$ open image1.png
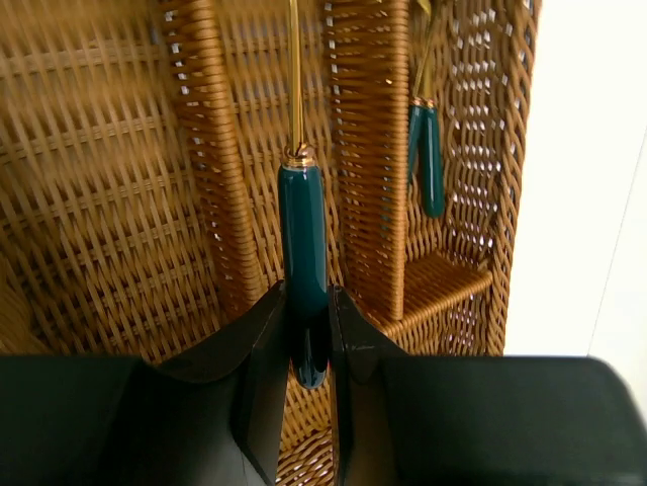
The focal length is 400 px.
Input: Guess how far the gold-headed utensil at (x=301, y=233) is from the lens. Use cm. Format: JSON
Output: {"result_cm": 10.9}
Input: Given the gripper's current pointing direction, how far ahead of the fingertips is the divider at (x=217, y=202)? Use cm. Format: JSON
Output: {"result_cm": 3.8}
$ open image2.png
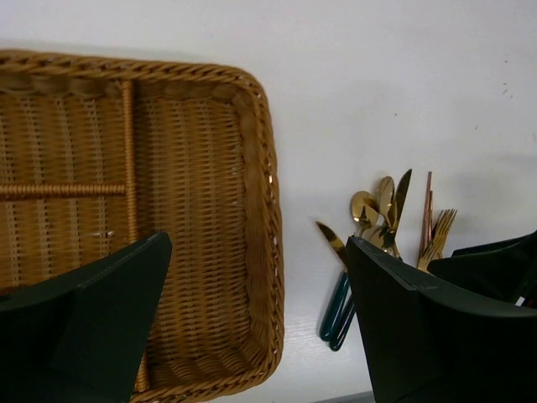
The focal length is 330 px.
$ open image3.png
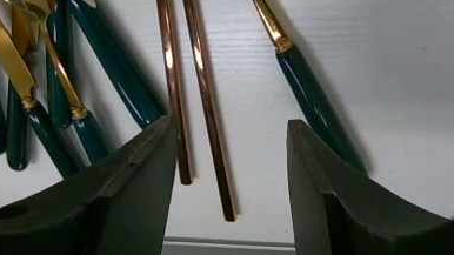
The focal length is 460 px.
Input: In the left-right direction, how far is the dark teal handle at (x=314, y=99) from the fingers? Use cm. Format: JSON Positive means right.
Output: {"right_cm": 3.5}
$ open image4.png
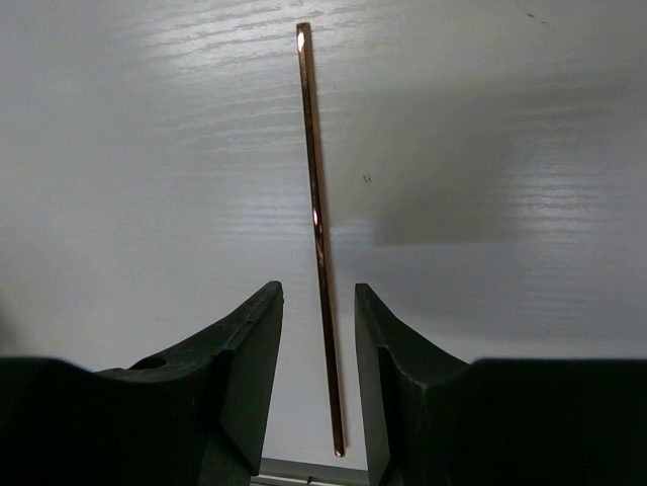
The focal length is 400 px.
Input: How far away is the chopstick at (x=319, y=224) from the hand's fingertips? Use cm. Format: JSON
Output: {"result_cm": 2.9}
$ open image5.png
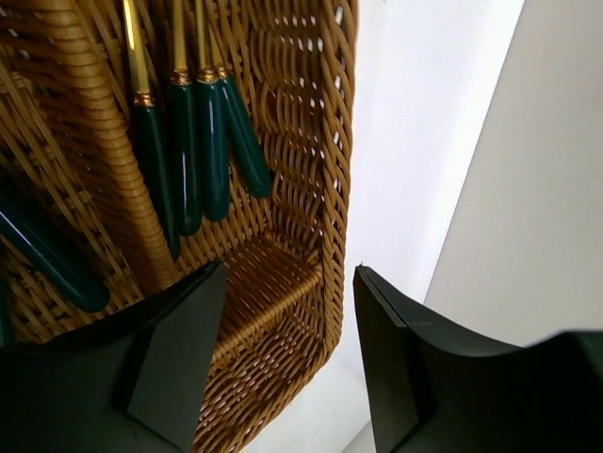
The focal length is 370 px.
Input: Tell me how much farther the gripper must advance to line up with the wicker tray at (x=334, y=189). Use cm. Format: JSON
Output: {"result_cm": 5.9}
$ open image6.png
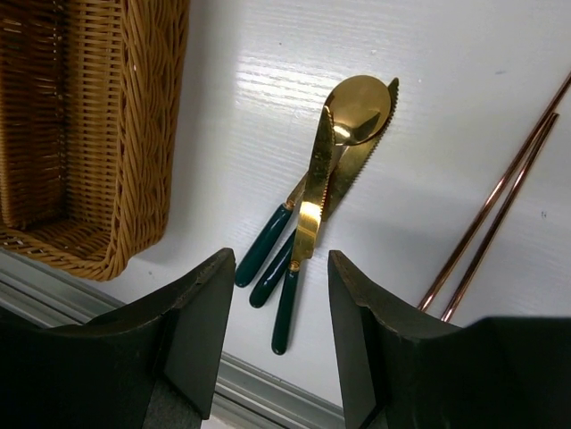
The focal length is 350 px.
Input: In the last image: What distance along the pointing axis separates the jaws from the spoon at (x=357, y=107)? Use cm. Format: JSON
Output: {"result_cm": 11.3}
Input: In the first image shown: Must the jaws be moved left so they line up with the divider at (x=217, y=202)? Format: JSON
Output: {"result": true}
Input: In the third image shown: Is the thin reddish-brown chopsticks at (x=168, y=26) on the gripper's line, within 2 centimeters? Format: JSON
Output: {"result": false}
